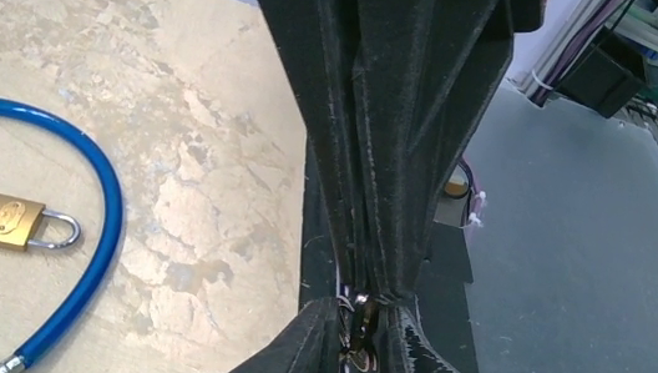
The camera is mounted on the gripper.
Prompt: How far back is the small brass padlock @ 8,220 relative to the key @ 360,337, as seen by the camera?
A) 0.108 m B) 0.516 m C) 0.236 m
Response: C)

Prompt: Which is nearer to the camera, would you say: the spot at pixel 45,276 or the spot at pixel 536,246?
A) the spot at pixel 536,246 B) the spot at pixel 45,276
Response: B)

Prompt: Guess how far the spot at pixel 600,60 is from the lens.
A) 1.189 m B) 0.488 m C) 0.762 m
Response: C)

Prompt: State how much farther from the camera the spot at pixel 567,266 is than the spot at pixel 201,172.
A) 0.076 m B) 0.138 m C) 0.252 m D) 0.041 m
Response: A)

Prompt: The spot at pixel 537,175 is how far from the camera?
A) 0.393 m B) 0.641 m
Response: B)

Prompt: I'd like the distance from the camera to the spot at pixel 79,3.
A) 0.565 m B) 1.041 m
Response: A)

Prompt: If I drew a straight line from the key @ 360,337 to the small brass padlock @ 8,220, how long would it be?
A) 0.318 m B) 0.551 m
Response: A)

